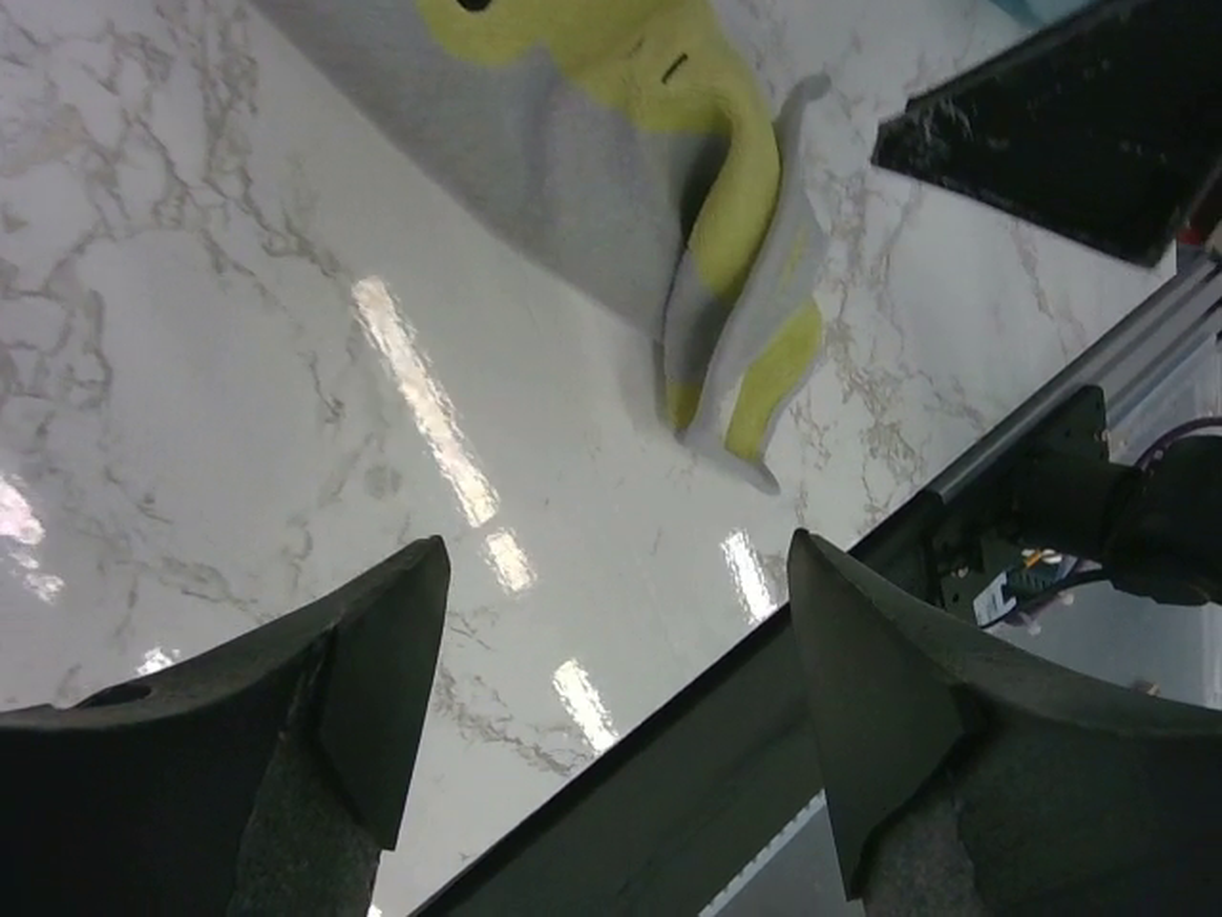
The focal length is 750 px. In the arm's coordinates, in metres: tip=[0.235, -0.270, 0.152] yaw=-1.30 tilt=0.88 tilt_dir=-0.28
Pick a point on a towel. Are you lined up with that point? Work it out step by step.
Towel: pixel (611, 172)
Spot straight below the gripper: (401, 458)
Offset right in the image ≈ 0.068 m
Offset up in the image ≈ 0.100 m
Image right, in the arm's axes = (cos(yaw), sin(yaw)) = (cos(-1.30), sin(-1.30)) = (0.267, -0.964)
Image up, in the arm's axes = (-sin(yaw), cos(yaw)) = (0.964, 0.267)
Move = offset right × image right + offset up × image up = 0.068 × (0.267, -0.964) + 0.100 × (0.964, 0.267) = (0.115, -0.039) m
Goal = tip + move = (0.235, -0.270) + (0.115, -0.039) = (0.350, -0.309) m
Length of the move = √(0.115² + (-0.039)²) = 0.121 m
Lined up (within 0.02 m)? 0.121 ≥ 0.02, so no
